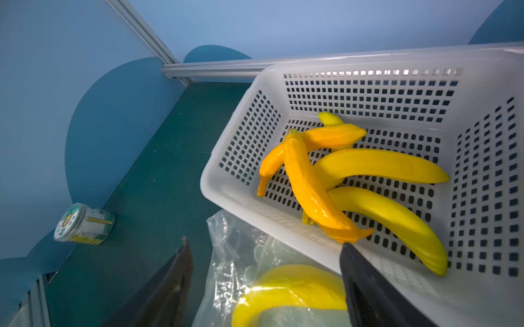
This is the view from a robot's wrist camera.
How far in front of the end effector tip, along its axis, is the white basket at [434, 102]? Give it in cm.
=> 20
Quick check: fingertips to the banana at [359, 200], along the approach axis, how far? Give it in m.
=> 0.13
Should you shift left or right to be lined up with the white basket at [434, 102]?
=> right
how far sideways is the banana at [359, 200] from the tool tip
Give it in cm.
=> 12 right
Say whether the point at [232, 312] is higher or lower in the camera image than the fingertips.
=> lower
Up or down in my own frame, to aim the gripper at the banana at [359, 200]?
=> down
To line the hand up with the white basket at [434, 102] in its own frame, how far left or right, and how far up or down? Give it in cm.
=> 24 right, then 4 up
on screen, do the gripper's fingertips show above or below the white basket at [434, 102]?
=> below
